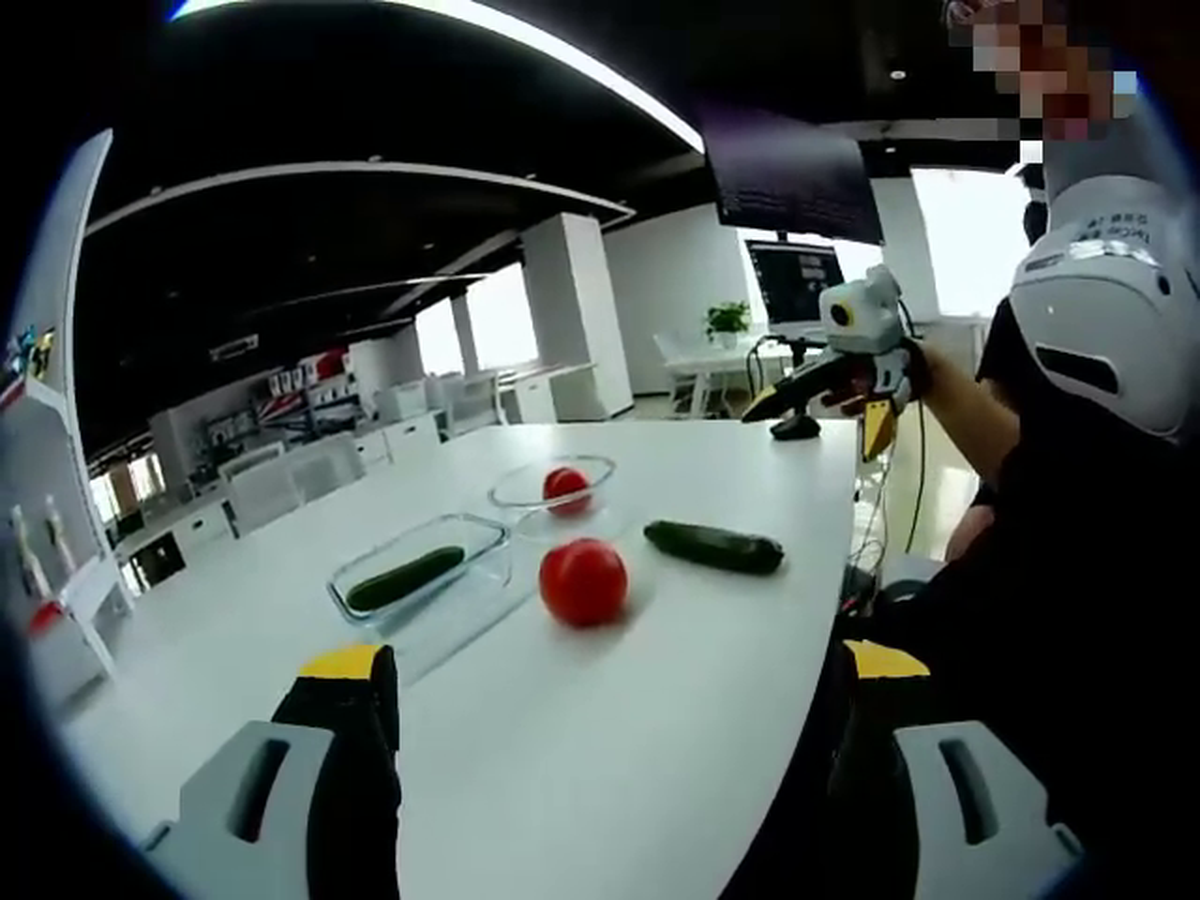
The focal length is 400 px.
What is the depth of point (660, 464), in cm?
67.3
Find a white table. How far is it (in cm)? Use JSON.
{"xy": [619, 752], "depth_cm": 19.2}
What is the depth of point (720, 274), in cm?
429.8
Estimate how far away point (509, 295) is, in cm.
554.4
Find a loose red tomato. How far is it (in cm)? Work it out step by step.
Location: (584, 584)
Endpoints: (540, 584), (627, 584)
Span in pixels = 627 - 540 = 87 px
True span ~ 7.1 cm
Distance = focal length * true span / span in pixels = 400 * 7.1 / 87 = 32.6 cm
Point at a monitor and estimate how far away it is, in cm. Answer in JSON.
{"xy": [788, 282], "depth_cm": 84.8}
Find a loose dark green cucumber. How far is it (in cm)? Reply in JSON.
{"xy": [713, 544], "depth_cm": 35.9}
